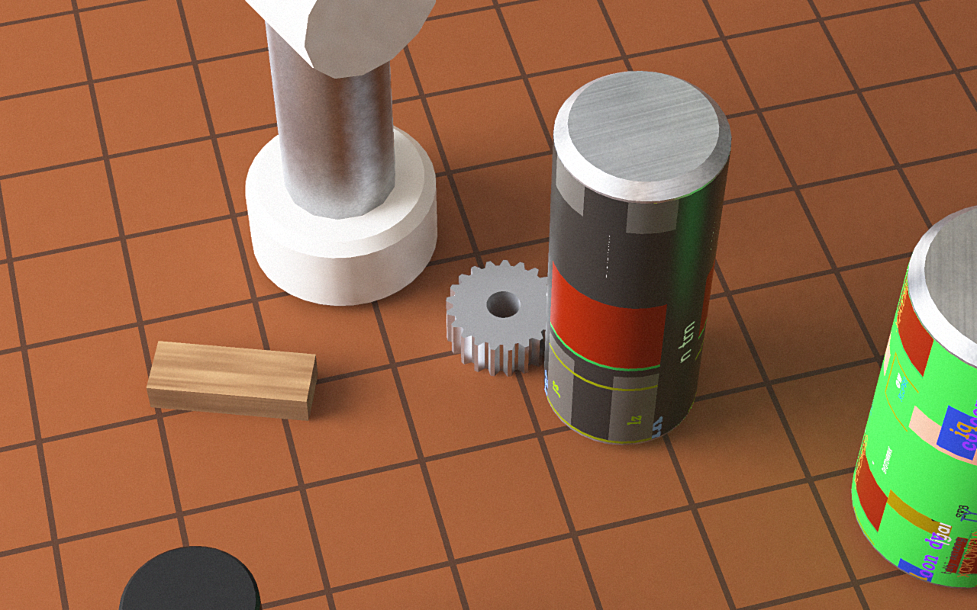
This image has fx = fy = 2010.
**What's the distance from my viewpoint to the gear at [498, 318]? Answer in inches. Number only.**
27.7

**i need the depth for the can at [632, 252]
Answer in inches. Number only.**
23.7

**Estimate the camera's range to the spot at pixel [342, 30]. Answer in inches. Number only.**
24.4

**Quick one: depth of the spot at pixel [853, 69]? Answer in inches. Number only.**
31.5

